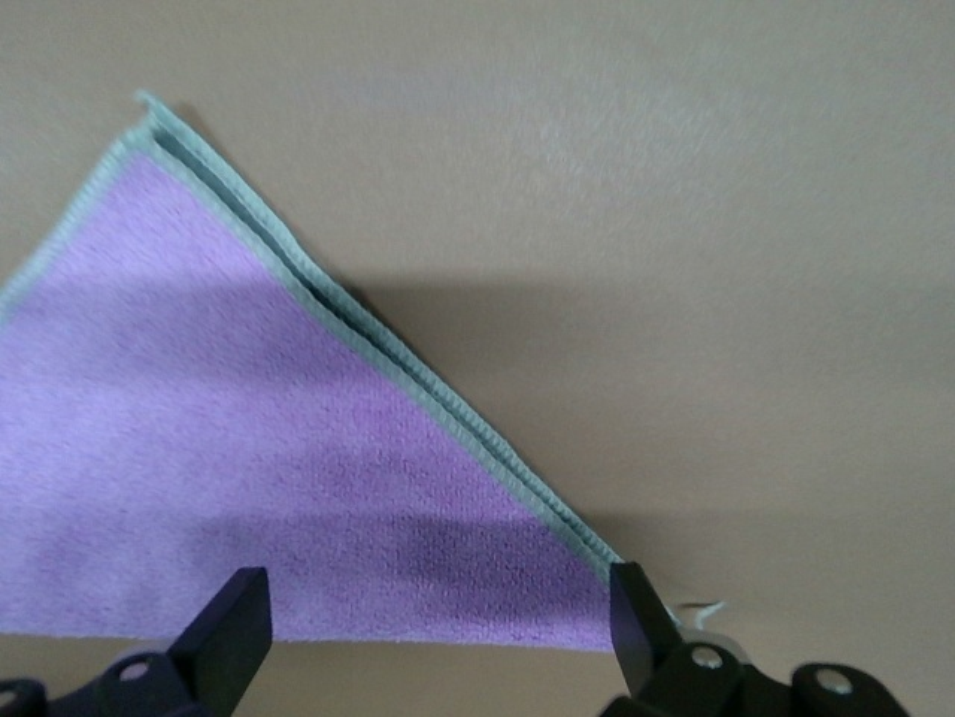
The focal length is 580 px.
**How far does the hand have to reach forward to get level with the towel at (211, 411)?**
2.3cm.

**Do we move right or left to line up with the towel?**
Left.

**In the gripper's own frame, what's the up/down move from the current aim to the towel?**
Up 4.1cm.

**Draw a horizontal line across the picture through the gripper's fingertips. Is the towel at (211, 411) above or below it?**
Above.

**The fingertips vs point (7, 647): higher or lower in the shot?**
Higher.

